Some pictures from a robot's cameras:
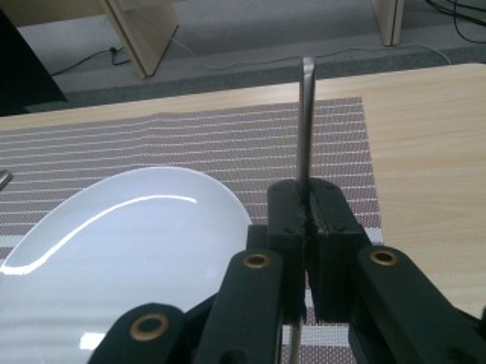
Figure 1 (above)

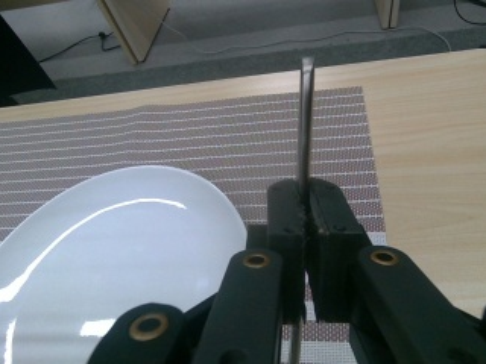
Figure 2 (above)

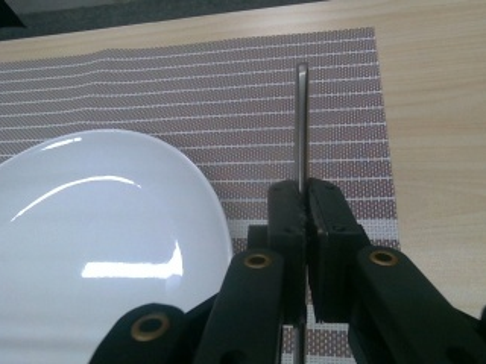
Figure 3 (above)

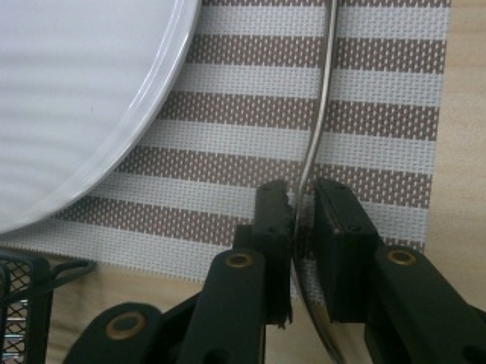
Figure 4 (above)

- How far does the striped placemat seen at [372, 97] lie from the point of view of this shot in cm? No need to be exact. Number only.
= 11
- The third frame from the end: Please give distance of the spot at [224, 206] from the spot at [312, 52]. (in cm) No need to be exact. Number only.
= 140
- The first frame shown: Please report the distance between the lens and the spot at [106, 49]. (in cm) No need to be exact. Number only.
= 207
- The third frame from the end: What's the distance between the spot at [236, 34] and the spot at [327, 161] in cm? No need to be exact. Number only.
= 161
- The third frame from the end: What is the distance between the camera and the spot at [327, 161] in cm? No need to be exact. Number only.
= 26
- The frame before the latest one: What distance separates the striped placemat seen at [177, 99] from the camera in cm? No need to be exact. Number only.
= 25
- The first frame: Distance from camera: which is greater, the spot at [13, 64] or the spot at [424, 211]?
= spot at [13, 64]
